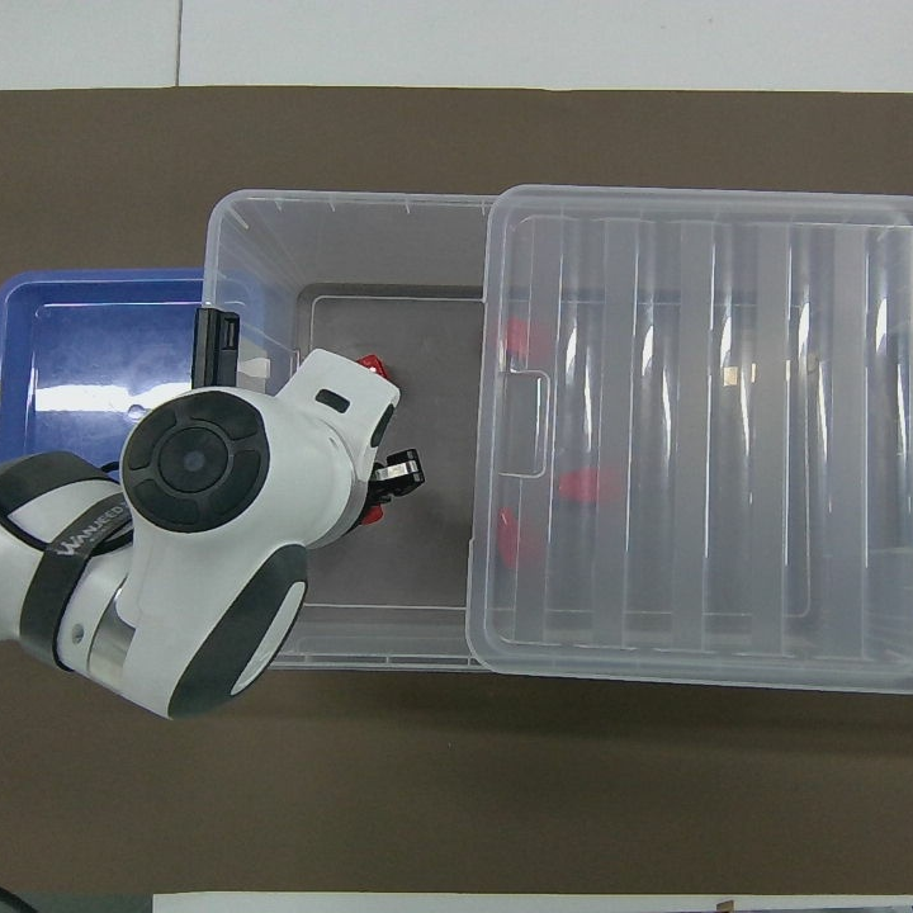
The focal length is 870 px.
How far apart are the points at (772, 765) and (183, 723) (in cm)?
55.9
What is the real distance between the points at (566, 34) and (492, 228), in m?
0.346
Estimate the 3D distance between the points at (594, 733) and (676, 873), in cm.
14.8
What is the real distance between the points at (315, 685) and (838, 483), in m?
0.517
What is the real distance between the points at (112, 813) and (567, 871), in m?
0.430
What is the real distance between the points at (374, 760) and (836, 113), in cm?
79.2
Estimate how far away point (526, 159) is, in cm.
88.9
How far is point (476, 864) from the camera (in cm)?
81.4
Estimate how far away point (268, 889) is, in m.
0.811
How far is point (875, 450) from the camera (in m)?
0.677
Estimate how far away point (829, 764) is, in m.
0.820
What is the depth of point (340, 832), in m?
0.816
